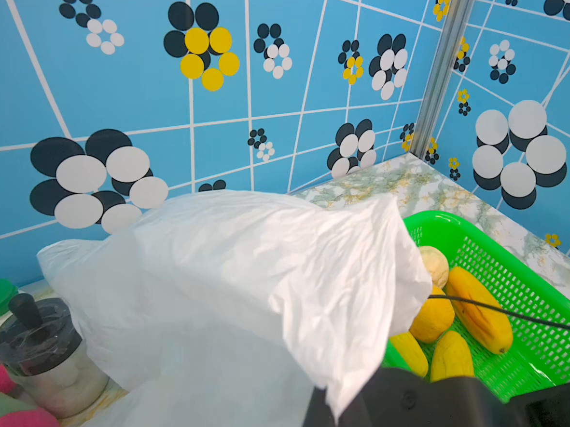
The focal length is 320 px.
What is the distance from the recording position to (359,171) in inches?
30.06

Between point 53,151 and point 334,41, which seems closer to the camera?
point 53,151

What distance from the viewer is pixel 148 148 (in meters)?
0.519

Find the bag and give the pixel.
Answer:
(232, 281)

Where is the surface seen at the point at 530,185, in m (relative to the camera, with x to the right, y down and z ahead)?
(0.547, -0.058, 0.644)

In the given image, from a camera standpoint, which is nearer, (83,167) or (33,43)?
(33,43)

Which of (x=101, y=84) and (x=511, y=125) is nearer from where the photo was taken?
(x=101, y=84)

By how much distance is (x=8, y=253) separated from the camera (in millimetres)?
504

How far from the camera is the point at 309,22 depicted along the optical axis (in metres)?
0.531

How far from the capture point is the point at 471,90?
2.289 ft

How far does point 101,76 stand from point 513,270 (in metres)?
0.603

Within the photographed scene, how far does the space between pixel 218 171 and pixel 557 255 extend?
26.19 inches

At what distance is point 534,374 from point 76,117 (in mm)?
684

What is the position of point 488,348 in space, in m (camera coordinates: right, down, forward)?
(0.284, 0.176, 0.420)

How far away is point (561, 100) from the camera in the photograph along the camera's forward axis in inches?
21.72

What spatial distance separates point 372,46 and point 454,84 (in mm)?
267

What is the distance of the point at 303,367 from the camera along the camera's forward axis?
95 mm

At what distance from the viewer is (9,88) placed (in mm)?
408
